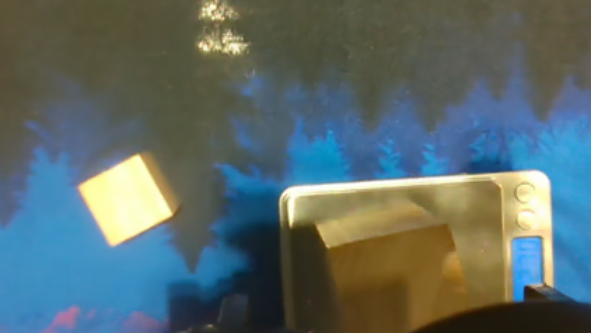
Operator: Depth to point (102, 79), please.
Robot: 29.4 cm.
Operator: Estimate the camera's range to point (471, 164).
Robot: 31.0 cm.
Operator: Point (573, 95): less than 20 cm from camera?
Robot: No.
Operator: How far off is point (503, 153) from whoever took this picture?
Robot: 31.1 cm.
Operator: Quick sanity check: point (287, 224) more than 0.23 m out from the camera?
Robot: Yes.
